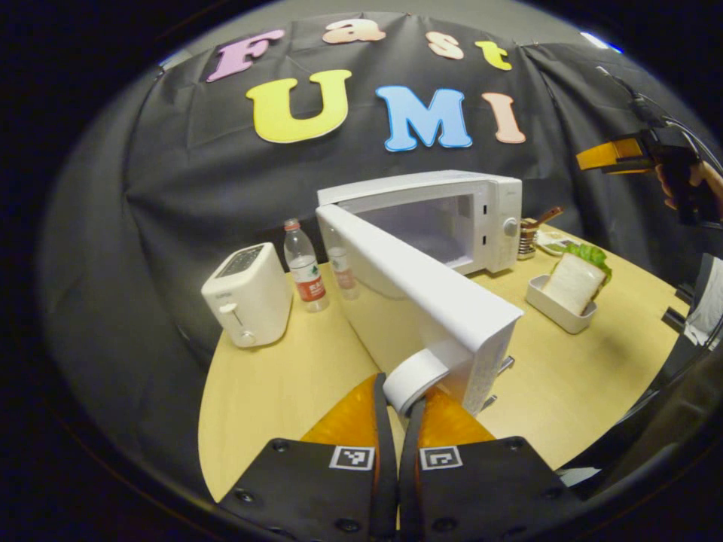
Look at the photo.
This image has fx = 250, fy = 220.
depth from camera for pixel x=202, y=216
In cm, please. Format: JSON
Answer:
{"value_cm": 65.0}
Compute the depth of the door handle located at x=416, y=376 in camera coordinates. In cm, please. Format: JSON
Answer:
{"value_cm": 10.9}
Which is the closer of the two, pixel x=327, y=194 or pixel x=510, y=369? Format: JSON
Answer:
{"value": "pixel x=510, y=369"}
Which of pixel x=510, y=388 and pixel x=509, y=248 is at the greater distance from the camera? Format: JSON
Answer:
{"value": "pixel x=509, y=248"}
